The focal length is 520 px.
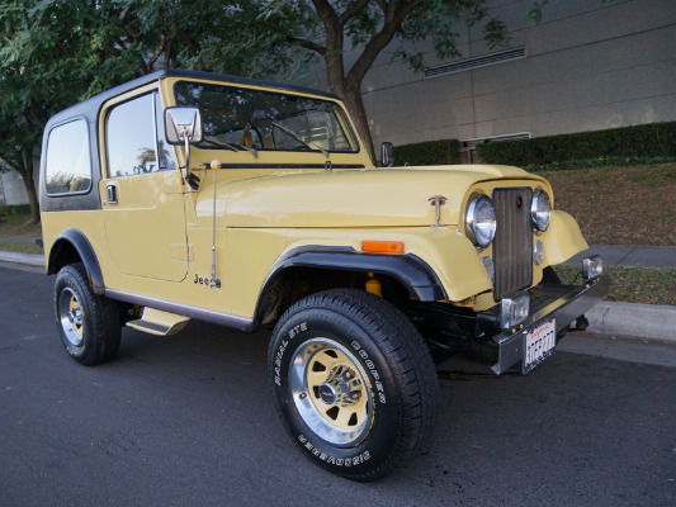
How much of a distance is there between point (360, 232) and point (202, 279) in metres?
1.19

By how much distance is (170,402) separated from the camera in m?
3.50

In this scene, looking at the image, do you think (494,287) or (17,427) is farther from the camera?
(17,427)

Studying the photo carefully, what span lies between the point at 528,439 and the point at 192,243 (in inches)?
86.2

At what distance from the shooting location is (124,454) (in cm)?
283

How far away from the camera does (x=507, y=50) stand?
1348cm

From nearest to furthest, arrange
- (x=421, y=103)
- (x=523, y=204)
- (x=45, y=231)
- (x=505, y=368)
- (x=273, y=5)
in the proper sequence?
(x=505, y=368)
(x=523, y=204)
(x=45, y=231)
(x=273, y=5)
(x=421, y=103)

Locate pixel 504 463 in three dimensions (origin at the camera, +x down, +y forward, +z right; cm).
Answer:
(103, 255, 81)

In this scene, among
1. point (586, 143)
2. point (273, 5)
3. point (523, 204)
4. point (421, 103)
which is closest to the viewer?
point (523, 204)

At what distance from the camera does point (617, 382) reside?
11.1ft

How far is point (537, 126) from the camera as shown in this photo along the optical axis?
43.7 ft

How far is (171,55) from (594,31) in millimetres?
9514

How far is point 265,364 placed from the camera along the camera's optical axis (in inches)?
160

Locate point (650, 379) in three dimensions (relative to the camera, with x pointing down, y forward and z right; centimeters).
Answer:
(82, 339, 202)

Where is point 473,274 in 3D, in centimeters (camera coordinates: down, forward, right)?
(9, 219, 57)

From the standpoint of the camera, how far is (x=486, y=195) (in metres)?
2.45

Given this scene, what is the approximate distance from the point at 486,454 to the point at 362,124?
24.1 ft

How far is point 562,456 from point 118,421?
2.59m

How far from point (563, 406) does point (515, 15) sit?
1243 cm

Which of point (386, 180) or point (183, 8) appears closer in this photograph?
point (386, 180)

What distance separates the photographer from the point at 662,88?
11534 millimetres

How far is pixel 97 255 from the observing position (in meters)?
4.00

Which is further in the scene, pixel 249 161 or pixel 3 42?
pixel 3 42
